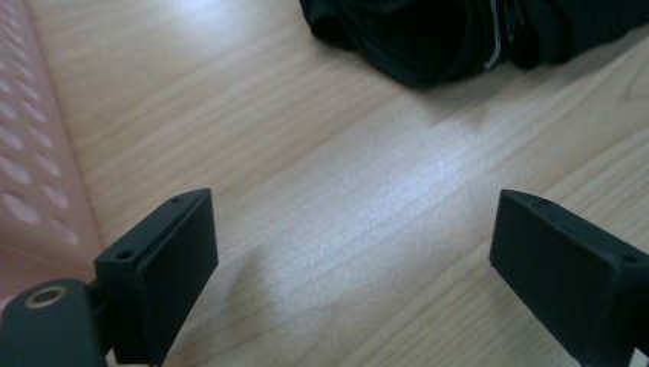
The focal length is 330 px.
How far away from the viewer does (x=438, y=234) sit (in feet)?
0.369

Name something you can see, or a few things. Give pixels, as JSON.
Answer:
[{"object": "garment", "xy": [459, 38]}]

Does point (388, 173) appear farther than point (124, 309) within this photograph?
Yes

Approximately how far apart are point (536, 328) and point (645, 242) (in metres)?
0.048

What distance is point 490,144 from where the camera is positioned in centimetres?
12.8

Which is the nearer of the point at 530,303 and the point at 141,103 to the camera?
the point at 530,303

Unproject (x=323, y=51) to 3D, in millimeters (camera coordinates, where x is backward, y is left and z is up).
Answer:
(-161, 0, 64)

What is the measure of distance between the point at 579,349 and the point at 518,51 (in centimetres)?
11.4

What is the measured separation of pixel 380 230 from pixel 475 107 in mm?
67

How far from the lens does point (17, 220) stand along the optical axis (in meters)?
0.084

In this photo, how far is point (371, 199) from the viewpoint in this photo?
12.1cm

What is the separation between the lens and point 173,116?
0.491 ft

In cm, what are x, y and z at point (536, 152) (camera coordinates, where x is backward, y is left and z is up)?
(-12.4, -8.0, 1.2)

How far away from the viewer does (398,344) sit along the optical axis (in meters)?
0.097

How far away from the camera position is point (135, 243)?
66mm

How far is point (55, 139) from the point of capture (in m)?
0.133

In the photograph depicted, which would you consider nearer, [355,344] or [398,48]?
[355,344]

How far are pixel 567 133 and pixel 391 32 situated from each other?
86 mm
